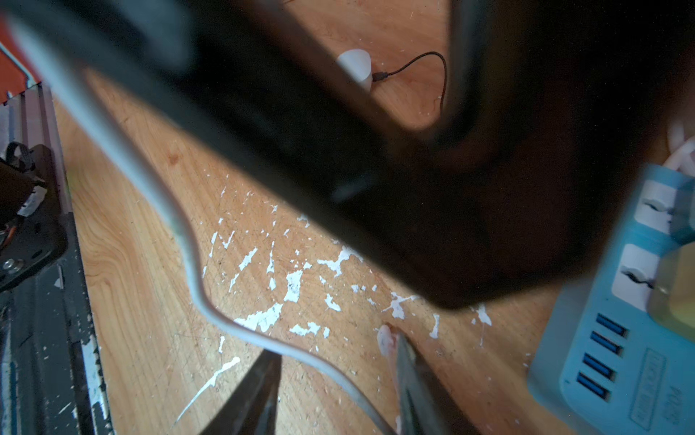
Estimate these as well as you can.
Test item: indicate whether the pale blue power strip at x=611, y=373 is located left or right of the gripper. right
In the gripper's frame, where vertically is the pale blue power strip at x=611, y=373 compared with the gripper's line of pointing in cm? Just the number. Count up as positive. -2.9
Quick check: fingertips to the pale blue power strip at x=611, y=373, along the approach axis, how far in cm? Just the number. 1.1
